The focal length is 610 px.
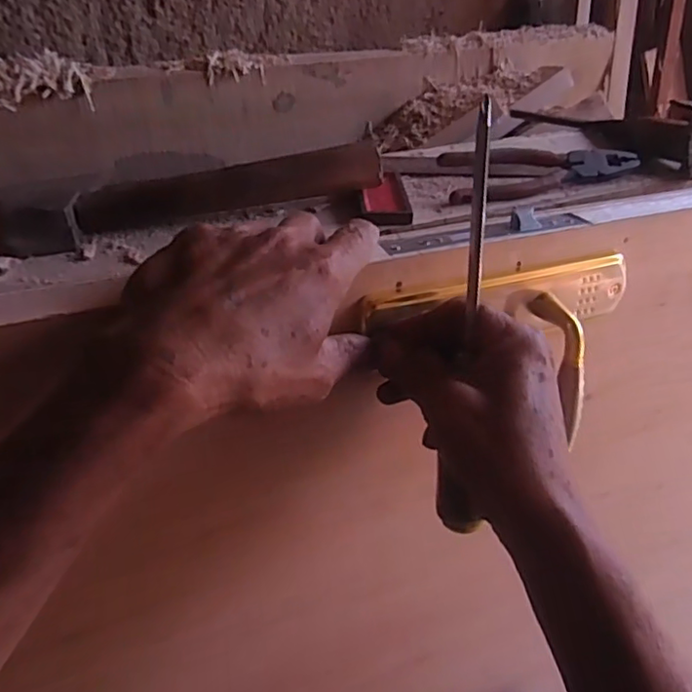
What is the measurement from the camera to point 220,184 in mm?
474

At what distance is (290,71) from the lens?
0.781 metres

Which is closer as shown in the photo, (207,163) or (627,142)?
(627,142)

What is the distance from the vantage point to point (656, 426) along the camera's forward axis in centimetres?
52.1

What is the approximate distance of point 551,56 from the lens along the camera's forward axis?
35.86 inches

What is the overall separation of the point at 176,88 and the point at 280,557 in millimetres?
578

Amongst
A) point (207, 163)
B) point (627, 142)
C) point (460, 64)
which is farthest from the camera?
point (460, 64)

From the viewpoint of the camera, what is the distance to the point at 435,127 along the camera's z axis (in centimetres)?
84.2

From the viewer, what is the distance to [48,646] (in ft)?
1.159

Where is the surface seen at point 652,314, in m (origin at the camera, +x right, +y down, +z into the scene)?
(0.236, -0.025, 0.437)

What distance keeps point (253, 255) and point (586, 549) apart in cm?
19.9

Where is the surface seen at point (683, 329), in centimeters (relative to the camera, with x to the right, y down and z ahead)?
(27.6, -1.4, 46.2)

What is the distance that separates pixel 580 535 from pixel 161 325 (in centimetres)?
20.2

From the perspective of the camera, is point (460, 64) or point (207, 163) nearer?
point (207, 163)

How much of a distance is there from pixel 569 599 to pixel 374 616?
0.241 meters

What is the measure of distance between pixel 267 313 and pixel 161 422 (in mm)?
61

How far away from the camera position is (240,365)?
0.823 feet

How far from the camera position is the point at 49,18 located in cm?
90.8

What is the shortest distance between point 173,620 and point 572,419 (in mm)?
281

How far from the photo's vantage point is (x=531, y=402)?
27.9 centimetres

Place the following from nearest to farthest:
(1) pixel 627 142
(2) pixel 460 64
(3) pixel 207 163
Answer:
(1) pixel 627 142 → (3) pixel 207 163 → (2) pixel 460 64

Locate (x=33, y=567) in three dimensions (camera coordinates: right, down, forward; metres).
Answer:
(-0.108, 0.078, 0.230)
